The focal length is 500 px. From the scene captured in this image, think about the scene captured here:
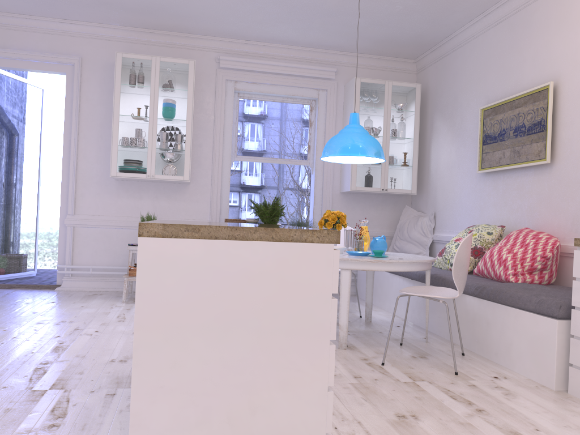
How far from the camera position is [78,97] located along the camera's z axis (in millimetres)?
5480

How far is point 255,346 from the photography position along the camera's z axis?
64.2 inches

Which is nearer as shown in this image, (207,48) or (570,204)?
(570,204)

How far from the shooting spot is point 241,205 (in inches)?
364

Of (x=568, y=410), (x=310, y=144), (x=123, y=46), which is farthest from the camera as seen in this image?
(x=310, y=144)

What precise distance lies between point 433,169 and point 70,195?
4.08 m

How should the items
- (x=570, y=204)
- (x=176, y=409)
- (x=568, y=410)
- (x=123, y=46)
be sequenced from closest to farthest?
(x=176, y=409)
(x=568, y=410)
(x=570, y=204)
(x=123, y=46)

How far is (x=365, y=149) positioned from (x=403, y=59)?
2.67 metres

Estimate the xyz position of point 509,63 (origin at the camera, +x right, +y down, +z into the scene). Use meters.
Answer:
(1.96, -1.38, 4.49)

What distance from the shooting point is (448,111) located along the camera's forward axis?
551 centimetres

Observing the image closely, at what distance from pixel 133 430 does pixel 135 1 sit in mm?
4458

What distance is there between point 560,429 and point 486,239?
2210 millimetres

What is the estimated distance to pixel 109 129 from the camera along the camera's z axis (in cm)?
559

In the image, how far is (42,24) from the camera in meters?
5.44

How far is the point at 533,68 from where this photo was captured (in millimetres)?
4162

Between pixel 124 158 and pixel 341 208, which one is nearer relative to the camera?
pixel 124 158

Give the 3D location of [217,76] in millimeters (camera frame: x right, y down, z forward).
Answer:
(-843, -1630, 5815)

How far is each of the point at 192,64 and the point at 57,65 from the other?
1524 millimetres

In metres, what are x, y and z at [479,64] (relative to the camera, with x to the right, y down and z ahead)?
(1.87, -1.51, 4.96)

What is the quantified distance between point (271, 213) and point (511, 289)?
272cm

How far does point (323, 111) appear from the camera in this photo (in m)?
6.12

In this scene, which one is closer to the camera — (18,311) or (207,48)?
(18,311)

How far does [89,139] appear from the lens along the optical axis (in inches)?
219
